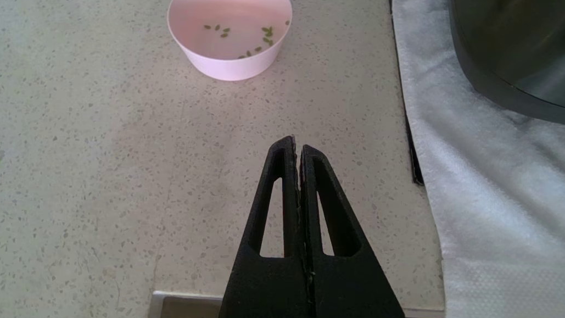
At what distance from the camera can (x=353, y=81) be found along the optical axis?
14.84 inches

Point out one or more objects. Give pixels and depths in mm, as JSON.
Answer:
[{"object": "white towel", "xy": [500, 194], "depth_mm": 317}]

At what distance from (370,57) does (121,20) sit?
279mm

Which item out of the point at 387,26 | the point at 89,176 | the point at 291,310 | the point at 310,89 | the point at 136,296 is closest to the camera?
the point at 291,310

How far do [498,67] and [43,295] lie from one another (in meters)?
0.400

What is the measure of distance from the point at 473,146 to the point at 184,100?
27.5 centimetres

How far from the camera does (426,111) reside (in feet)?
1.153

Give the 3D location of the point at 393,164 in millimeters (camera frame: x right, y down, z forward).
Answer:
(102, 5, 336)

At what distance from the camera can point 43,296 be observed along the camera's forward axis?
267 mm

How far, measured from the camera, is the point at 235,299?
75 mm

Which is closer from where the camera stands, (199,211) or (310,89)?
(199,211)

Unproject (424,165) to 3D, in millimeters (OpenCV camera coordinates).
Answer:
(126, 6, 328)

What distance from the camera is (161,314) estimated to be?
268 mm

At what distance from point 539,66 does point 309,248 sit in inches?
10.83

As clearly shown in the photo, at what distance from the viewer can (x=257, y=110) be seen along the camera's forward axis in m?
0.352

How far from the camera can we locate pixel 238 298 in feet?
0.246

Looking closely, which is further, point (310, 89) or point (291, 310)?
point (310, 89)

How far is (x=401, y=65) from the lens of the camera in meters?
0.381
